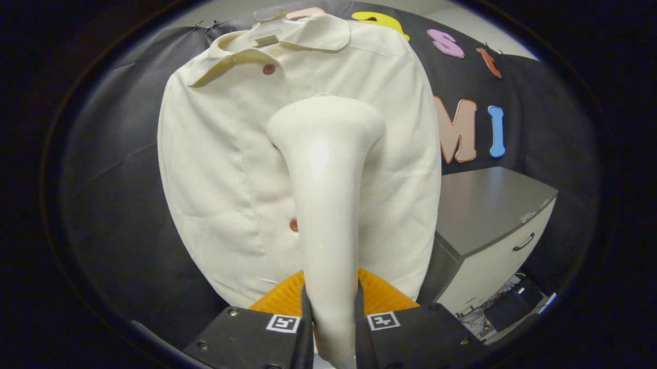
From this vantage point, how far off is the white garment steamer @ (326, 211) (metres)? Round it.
0.10 metres

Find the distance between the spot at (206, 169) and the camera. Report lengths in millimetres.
178 millimetres

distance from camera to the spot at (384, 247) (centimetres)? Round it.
20 centimetres

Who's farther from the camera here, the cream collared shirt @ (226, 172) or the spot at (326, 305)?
The cream collared shirt @ (226, 172)

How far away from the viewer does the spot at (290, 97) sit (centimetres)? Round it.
16 centimetres

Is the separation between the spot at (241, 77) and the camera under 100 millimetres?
No

